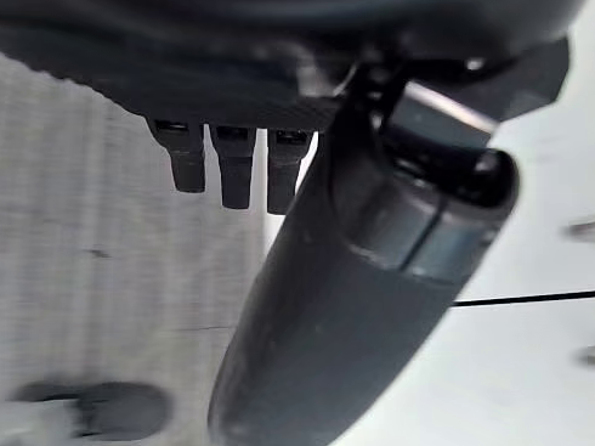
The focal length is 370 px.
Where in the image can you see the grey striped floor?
(35, 230)

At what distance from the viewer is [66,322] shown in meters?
0.53

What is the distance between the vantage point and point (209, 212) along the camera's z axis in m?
0.65

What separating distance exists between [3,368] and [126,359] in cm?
15.0

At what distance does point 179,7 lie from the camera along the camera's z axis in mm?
46

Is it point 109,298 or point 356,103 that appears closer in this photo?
point 356,103

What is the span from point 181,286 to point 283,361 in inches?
22.39

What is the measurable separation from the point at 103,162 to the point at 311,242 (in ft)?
2.05

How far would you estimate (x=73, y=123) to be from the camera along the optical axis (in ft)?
1.92

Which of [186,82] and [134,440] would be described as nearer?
[186,82]

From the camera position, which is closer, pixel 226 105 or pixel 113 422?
pixel 226 105

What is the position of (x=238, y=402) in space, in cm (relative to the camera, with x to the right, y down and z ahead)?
(-1.4, 4.3, 8.8)

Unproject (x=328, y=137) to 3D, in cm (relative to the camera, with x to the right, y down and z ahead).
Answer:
(0.5, -1.4, 6.1)

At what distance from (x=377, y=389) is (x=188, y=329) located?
1.880 ft

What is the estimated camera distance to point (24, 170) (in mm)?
537

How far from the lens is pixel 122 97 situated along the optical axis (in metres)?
0.07

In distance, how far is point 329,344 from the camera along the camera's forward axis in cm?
7.1

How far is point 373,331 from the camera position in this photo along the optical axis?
6.8cm
